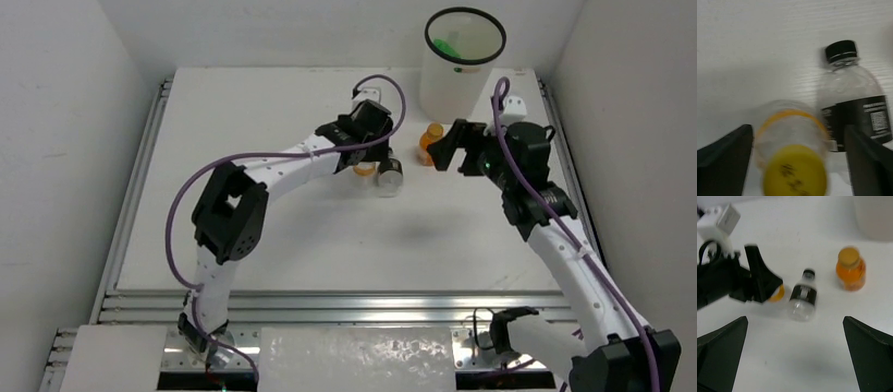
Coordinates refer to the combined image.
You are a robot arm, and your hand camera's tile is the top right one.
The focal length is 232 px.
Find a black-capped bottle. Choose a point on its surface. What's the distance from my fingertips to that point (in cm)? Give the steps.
Where the fingertips would meet: at (798, 129), depth ≈ 14.9 cm
Black-capped bottle: at (856, 101), depth ≈ 19.4 cm
Forward = object depth - fingertip depth = 19.4 - 14.9 = 4.5 cm
Right of the fingertips ≈ 4.7 cm
Down from the fingertips ≈ -1.8 cm
Distance = √(forward² + right² + down²) = √(4.5² + 4.7² + (-1.8)²) = 6.8 cm
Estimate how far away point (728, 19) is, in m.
0.23
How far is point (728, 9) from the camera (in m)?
0.23
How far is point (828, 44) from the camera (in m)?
0.24
